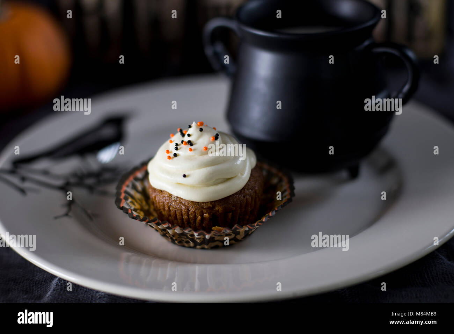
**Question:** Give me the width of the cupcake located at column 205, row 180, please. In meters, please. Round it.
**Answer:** about 0.07 m

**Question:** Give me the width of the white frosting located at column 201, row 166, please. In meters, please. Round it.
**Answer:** about 0.06 m

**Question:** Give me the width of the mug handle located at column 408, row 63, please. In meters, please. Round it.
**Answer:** about 0.03 m

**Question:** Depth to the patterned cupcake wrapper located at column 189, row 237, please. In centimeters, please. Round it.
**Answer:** about 38 cm

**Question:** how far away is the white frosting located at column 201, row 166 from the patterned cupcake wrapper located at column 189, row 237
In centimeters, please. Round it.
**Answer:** about 4 cm

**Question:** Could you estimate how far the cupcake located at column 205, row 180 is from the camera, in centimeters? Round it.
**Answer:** about 38 cm

